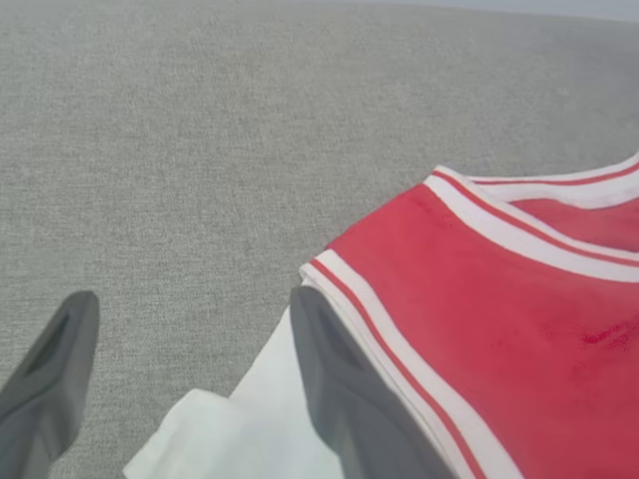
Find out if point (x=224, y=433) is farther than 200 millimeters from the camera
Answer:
no
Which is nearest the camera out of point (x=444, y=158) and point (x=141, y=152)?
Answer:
point (x=141, y=152)
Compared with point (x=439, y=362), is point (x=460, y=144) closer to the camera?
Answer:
no
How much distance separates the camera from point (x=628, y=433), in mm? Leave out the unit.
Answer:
188
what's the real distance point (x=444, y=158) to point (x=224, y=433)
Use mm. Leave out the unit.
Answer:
197
